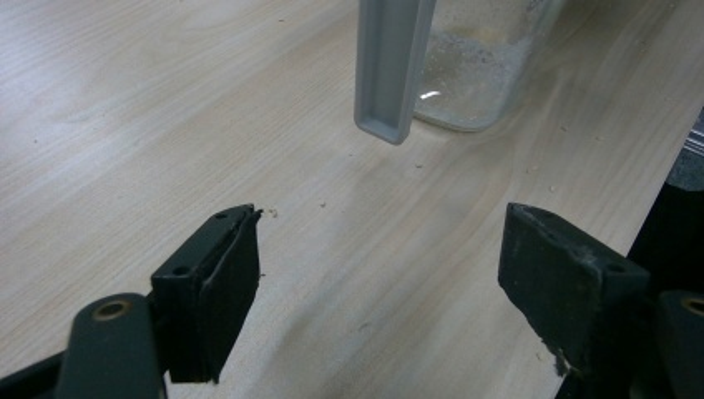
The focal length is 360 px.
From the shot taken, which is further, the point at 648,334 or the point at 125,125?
the point at 125,125

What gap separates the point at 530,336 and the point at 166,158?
0.166 m

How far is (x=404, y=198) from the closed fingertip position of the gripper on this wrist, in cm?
4.2

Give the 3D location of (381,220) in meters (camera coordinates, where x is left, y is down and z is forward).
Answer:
(-0.012, 0.008, 0.147)

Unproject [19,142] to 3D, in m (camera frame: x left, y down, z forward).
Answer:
(0.160, -0.028, 0.172)

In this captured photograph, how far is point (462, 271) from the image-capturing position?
135 millimetres

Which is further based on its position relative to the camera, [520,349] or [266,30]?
[266,30]

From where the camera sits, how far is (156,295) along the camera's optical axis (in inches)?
2.54

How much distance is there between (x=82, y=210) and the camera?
0.151 m

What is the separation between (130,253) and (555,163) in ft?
0.604

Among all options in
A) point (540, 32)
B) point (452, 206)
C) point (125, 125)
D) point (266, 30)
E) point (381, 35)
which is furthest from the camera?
point (266, 30)

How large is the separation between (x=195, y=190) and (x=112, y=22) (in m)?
0.155

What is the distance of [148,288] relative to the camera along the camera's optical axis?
132 mm

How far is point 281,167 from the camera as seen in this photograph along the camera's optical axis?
16.3cm

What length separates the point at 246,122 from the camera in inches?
7.01

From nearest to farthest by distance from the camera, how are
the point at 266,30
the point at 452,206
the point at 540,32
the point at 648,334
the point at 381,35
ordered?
the point at 648,334, the point at 381,35, the point at 452,206, the point at 540,32, the point at 266,30

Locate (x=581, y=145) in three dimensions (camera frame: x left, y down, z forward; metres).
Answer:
(-0.108, -0.026, 0.168)

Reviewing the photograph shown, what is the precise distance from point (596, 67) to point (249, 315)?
0.219m

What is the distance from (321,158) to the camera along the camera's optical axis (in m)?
0.165

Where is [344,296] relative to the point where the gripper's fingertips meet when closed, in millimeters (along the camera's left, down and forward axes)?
(12, 28, 17)

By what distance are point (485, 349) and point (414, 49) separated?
10.0cm

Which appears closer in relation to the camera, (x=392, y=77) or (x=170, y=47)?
(x=392, y=77)

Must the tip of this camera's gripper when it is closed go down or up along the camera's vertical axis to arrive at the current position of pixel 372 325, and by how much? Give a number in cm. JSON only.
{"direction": "down", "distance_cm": 3.6}

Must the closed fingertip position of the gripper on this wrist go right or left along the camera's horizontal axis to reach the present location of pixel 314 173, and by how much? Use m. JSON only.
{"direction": "left", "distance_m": 0.026}

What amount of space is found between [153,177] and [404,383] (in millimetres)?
134

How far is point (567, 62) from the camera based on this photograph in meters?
0.201

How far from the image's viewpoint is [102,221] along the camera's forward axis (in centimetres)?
14.8
